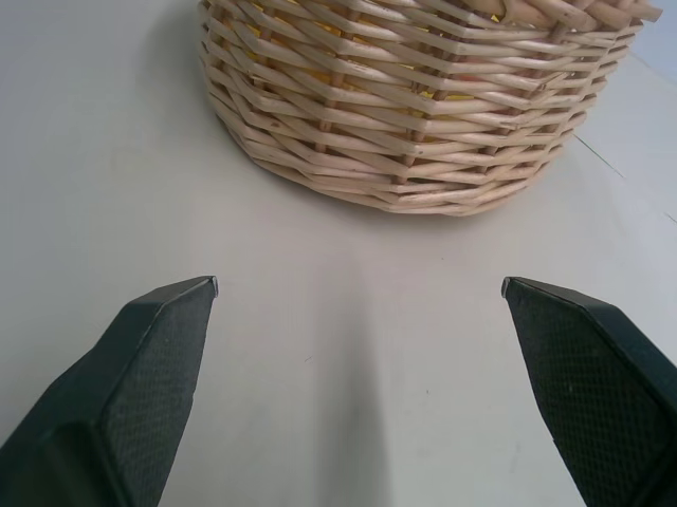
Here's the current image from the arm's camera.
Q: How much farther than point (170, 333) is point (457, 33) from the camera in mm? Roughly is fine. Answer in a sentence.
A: Point (457, 33) is farther by 55 mm.
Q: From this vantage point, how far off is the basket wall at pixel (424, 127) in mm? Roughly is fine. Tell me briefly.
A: Roughly 152 mm from the viewpoint.
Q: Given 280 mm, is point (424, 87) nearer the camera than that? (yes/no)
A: yes
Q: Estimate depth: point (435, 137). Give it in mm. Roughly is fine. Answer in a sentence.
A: The depth is 160 mm.
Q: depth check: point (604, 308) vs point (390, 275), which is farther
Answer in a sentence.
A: Point (390, 275) is farther.
